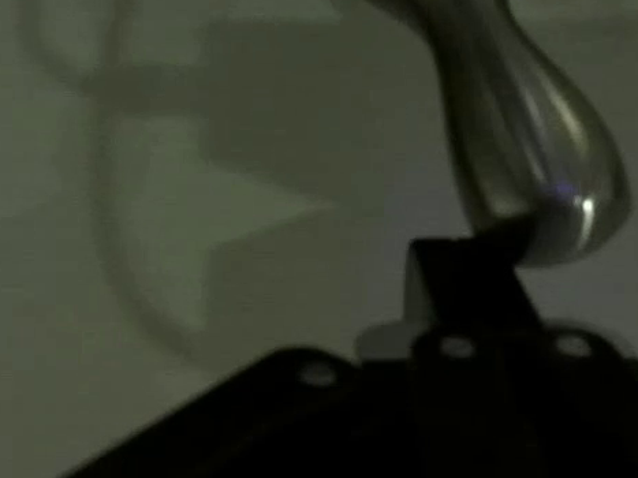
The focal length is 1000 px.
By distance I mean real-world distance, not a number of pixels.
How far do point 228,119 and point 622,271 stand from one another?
0.14 metres

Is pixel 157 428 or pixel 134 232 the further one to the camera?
pixel 134 232

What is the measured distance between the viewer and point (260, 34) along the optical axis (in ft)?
1.07

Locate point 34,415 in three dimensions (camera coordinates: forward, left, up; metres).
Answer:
(0.306, 0.087, -0.054)

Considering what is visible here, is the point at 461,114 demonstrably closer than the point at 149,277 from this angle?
Yes

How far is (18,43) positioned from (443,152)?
14.2cm

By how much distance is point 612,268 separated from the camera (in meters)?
0.33

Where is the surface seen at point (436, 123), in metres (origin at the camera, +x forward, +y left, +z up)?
(0.330, -0.038, 0.038)

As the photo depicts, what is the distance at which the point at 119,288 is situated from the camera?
0.31m

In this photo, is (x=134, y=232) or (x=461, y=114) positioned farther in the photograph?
(x=134, y=232)

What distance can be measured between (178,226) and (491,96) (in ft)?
0.57

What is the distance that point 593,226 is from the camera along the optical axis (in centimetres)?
15.3

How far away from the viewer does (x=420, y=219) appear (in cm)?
32.7

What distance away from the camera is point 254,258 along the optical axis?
1.047ft

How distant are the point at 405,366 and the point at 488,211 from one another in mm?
38

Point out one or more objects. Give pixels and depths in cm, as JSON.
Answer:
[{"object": "handle", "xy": [493, 71], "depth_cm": 16.2}]

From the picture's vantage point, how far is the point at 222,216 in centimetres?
31.9

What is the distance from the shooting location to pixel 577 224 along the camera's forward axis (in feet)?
0.50
